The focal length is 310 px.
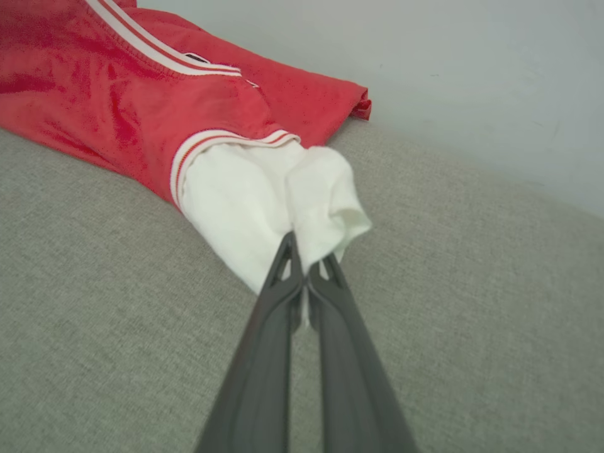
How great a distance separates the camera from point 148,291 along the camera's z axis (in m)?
0.167

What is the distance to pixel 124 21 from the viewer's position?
23.4 centimetres

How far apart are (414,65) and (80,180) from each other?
15.64 inches

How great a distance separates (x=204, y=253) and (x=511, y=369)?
187 millimetres

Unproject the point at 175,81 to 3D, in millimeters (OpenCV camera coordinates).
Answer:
(-96, -109, 227)

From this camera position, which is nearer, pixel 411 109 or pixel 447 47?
pixel 447 47

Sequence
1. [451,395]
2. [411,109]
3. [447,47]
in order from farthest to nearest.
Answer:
1. [411,109]
2. [447,47]
3. [451,395]

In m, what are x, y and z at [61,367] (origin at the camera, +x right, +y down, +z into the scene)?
(-0.115, 0.067, 0.142)

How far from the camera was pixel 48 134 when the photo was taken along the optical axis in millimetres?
220

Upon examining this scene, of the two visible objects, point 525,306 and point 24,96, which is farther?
point 24,96

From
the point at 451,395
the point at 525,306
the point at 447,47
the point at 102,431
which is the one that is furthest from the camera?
the point at 447,47

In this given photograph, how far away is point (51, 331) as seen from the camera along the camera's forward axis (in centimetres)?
15.0

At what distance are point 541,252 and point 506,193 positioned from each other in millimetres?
61

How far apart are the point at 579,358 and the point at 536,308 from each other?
3.5 centimetres

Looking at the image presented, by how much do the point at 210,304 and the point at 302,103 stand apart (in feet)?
0.641

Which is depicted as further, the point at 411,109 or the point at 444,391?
the point at 411,109

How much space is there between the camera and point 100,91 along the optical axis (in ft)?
0.752

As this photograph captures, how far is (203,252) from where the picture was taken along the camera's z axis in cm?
18.3

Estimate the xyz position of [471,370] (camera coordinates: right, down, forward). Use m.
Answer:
(0.092, 0.078, 0.165)

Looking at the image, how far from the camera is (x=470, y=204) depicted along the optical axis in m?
0.241

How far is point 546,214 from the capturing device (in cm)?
25.0

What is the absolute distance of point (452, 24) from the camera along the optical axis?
13.61 inches

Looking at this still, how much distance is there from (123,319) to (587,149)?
0.517 metres
